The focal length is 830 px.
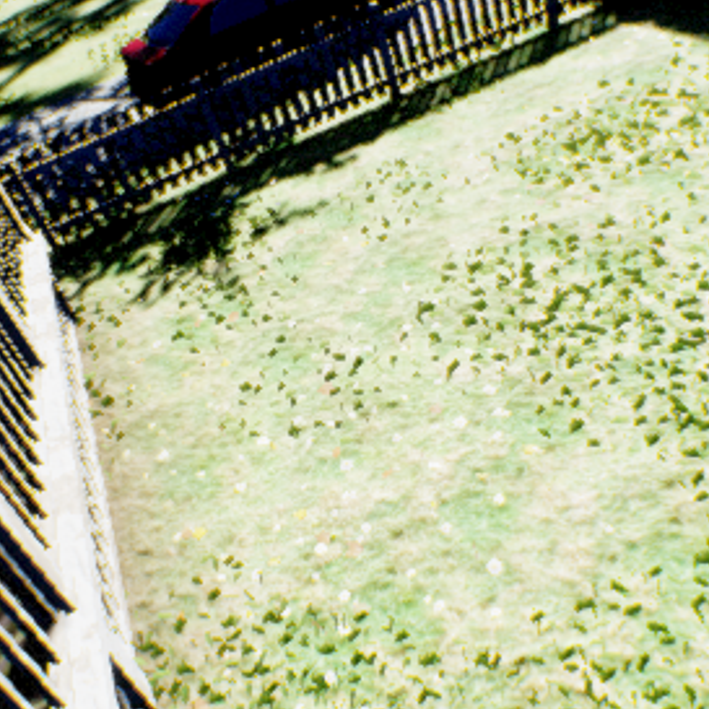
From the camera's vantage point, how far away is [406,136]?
33.8 ft

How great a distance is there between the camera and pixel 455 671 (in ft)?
15.9

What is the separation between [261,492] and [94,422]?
2134 millimetres

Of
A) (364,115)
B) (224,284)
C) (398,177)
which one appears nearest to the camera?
(224,284)

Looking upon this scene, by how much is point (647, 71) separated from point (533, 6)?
7.95ft

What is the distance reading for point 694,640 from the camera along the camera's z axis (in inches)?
182

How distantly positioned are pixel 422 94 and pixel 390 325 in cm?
484

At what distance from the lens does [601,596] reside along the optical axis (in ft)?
16.3

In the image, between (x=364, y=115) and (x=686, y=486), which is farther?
(x=364, y=115)

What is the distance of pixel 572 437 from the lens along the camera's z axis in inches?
233

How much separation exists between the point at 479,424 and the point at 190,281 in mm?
4128

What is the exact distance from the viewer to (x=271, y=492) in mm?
6305

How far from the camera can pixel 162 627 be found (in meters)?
5.64

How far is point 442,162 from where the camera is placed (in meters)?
9.52

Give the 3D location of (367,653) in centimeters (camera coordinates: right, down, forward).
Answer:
(6, 178, 508)

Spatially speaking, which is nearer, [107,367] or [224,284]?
[107,367]

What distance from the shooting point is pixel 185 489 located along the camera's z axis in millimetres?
6581

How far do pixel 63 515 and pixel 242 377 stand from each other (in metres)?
2.63

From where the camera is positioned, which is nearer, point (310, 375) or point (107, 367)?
point (310, 375)

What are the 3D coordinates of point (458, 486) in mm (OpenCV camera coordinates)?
(706, 906, 5858)

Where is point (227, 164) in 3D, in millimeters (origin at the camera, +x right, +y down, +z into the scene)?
(-1717, -2541, 10891)

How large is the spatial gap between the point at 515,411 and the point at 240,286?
351 cm

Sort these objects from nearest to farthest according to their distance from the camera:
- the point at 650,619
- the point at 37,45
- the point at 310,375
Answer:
the point at 650,619 → the point at 310,375 → the point at 37,45
